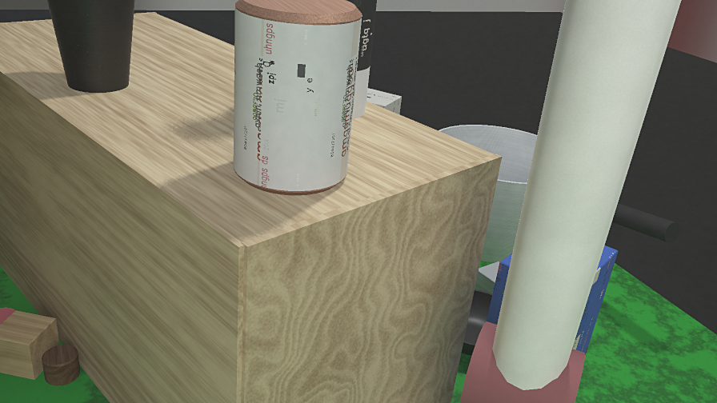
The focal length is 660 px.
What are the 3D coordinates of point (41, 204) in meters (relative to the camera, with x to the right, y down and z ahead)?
(-0.275, 0.002, 0.576)

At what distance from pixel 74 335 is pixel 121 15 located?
0.289 meters

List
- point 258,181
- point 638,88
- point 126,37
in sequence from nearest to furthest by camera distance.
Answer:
point 638,88
point 258,181
point 126,37

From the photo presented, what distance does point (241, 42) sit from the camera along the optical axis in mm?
377

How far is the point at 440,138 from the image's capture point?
0.520m

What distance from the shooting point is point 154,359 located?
1.560 feet

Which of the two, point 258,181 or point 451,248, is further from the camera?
point 451,248

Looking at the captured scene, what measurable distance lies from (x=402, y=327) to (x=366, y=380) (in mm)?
46

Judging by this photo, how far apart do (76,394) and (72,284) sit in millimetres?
99

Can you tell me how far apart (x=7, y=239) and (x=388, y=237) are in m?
0.460

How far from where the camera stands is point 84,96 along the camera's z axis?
0.530 meters

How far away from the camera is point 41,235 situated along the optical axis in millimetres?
599

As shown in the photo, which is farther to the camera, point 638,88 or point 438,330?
point 438,330

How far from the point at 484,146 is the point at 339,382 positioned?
59.6cm

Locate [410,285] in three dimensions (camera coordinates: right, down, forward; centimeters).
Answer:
(3.8, 6.0, 47.8)

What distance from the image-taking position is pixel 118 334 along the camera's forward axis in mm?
516

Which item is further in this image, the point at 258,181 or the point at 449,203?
the point at 449,203

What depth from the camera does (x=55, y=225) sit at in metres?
0.561

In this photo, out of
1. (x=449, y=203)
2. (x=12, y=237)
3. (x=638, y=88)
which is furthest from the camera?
(x=12, y=237)

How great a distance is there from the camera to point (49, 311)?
2.109 feet

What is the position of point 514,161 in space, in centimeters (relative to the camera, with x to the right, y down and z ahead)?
(23.1, -6.0, 98.2)

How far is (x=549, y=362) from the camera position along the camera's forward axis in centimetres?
38.3

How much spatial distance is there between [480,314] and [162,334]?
384 millimetres
